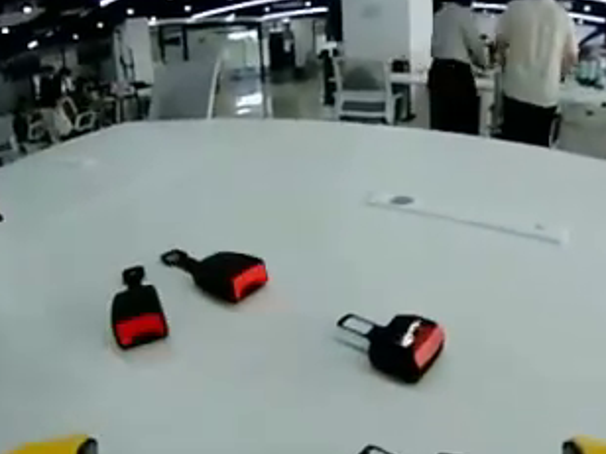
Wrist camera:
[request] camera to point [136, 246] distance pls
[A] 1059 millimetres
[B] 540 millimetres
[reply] [B] 540 millimetres
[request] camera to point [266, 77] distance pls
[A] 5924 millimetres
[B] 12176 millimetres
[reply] [A] 5924 millimetres
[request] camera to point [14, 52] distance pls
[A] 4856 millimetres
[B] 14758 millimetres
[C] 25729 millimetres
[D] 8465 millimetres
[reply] [A] 4856 millimetres
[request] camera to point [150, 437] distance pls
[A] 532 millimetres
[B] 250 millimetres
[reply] [B] 250 millimetres
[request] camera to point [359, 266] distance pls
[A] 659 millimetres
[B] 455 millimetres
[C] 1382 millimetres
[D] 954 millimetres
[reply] [B] 455 millimetres
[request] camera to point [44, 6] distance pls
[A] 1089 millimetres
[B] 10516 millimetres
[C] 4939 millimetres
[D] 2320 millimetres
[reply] [C] 4939 millimetres
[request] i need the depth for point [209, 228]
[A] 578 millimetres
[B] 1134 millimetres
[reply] [A] 578 millimetres
